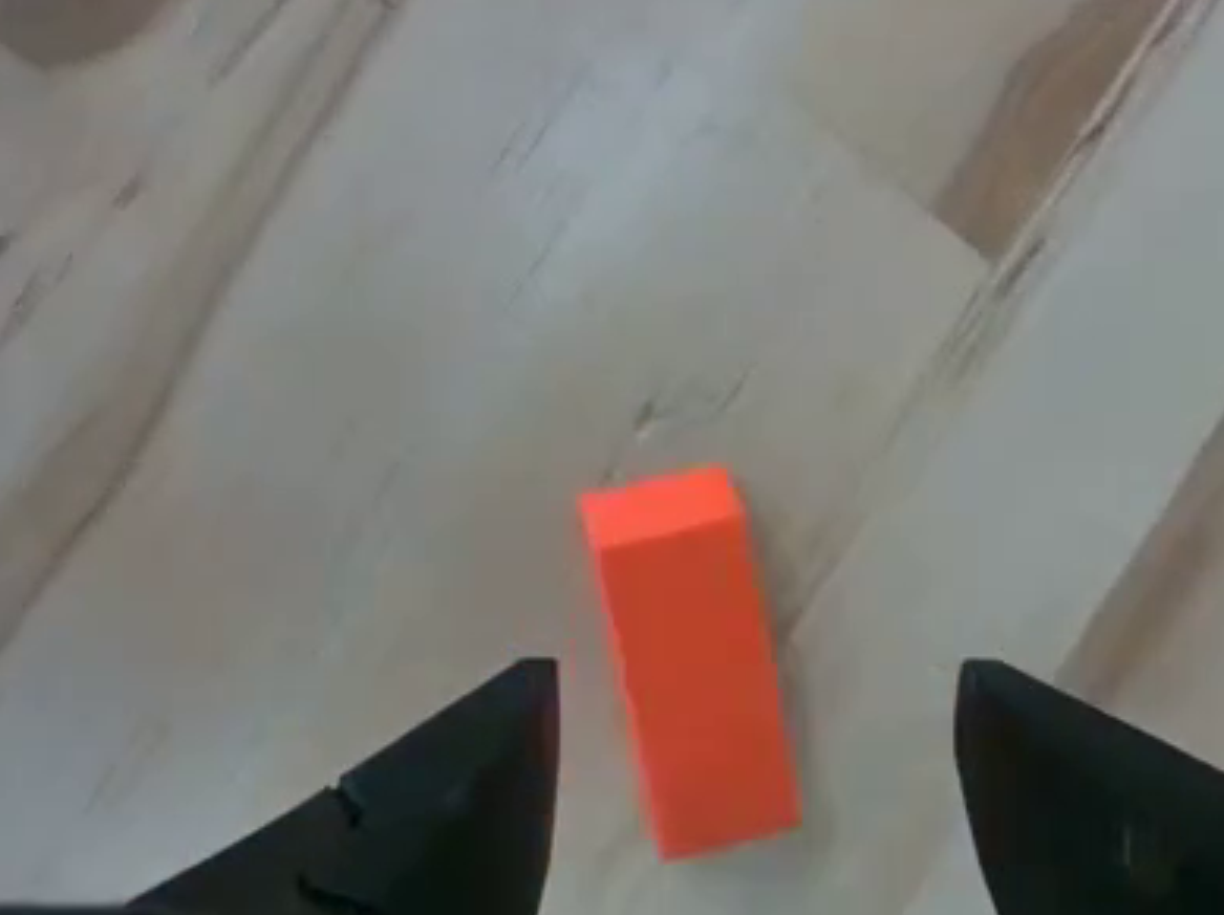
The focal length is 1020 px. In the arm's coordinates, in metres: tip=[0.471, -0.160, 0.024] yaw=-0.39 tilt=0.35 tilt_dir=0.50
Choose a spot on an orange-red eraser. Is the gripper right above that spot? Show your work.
Orange-red eraser: at (693, 658)
Going straight down, the gripper lands at: (717, 663)
Error right in the picture ~ -0.004 m
Error up in the picture ~ 0.001 m
Picture right, in the arm's axes = (cos(yaw), sin(yaw)) = (cos(-0.39), sin(-0.39)) = (0.925, -0.380)
Picture up, in the arm's axes = (-sin(yaw), cos(yaw)) = (0.380, 0.925)
Move = error right * picture right + error up * picture up = -0.004 * (0.925, -0.380) + 0.001 * (0.380, 0.925) = (-0.003, 0.002) m
Goal = tip + move = (0.471, -0.160) + (-0.003, 0.002) = (0.468, -0.158) m
Length of the move = sqrt((-0.003)**2 + 0.002**2) = 0.004 m
Lined up (within 0.02 m)? 0.004 < 0.02, so yes
